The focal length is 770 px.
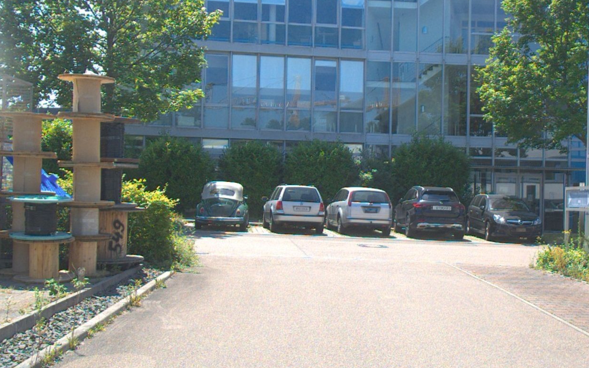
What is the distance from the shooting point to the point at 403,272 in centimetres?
1401

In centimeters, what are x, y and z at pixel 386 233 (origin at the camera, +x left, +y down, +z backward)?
(-306, 159, -2537)

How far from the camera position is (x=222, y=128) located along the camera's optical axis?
1338 inches

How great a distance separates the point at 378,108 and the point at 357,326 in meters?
30.2

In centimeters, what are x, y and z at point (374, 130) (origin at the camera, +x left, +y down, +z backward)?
(-389, -249, -3706)

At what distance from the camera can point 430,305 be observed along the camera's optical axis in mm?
9958

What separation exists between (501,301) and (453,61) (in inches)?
1014

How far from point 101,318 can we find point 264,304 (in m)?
2.27

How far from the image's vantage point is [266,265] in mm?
14539

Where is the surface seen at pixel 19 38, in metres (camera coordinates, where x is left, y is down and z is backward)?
(8.01, -4.07, -23.17)

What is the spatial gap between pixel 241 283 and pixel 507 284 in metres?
4.34

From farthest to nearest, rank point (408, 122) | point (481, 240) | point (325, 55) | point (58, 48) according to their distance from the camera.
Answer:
point (408, 122) → point (325, 55) → point (481, 240) → point (58, 48)

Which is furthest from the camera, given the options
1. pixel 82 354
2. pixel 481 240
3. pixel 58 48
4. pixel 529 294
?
pixel 481 240

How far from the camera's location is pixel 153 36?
27.2m

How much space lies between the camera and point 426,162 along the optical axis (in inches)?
1188

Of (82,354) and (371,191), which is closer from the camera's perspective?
(82,354)

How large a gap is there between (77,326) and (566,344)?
5.04m

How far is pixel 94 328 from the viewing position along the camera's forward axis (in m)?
8.09

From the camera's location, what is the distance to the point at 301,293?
36.1ft

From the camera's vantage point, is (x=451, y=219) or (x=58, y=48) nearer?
(x=58, y=48)

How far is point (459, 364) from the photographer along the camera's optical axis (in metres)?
6.68

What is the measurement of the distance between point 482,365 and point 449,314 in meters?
2.69

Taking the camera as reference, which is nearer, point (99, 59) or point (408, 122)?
point (99, 59)
